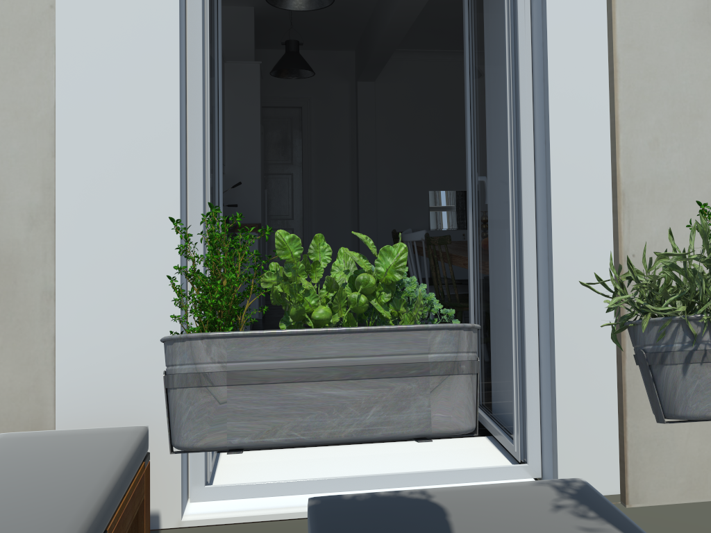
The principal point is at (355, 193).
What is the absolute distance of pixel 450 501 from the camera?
121 centimetres

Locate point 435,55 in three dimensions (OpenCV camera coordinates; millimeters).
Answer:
(1074, -1846, 8187)

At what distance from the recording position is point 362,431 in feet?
2.80

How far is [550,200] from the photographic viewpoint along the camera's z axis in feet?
6.74

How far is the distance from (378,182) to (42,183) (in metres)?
6.40

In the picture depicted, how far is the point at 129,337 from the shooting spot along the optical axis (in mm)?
1862

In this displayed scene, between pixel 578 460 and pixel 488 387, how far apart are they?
913cm

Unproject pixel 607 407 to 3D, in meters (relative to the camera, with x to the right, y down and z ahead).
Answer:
(0.84, 0.71, 2.05)

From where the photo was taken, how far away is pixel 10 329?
1734 millimetres

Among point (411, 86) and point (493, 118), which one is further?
point (493, 118)

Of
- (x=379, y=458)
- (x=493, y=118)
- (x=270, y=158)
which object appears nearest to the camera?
(x=379, y=458)

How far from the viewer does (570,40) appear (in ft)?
6.81

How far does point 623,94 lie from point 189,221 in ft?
4.86

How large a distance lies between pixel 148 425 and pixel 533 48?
1.79 metres

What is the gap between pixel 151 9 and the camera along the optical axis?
190 centimetres

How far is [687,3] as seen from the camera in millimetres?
2036

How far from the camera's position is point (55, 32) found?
187 cm

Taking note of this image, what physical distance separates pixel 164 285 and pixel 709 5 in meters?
2.00

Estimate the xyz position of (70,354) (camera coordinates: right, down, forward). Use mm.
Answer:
(-857, 485, 1839)

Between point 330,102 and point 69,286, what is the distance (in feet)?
20.9

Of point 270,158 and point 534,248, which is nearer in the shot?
point 534,248

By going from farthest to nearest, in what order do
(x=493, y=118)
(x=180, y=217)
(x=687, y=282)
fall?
1. (x=493, y=118)
2. (x=180, y=217)
3. (x=687, y=282)
